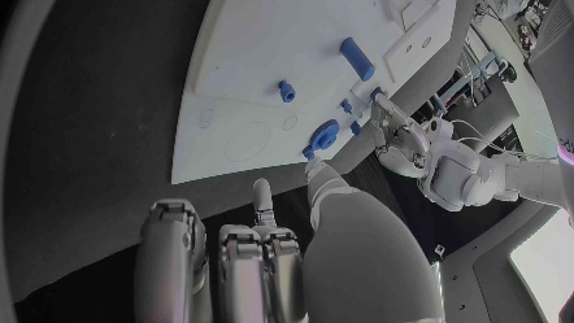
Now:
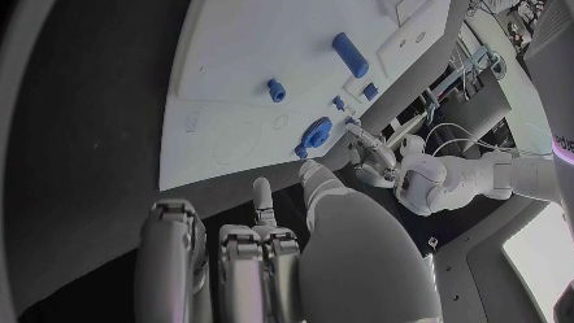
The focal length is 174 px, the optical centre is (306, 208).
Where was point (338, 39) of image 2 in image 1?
[345, 44]
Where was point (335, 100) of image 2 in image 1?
[343, 103]
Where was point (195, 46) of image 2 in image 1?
[212, 46]
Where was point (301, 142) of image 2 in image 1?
[309, 143]
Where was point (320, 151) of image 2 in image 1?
[327, 153]
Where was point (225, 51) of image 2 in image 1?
[240, 52]
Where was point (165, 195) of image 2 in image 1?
[176, 189]
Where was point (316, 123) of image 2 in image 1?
[324, 126]
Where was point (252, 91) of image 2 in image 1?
[264, 91]
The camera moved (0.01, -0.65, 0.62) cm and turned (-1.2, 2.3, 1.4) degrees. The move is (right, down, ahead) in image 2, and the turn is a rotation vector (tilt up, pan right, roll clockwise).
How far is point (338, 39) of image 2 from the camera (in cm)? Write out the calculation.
In image 1: (345, 44)
Lens distortion: too large to triangulate
Depth ≈ 12.9 cm
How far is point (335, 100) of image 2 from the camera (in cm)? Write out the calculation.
In image 1: (343, 103)
Lens distortion: too large to triangulate
Depth ≈ 24.9 cm
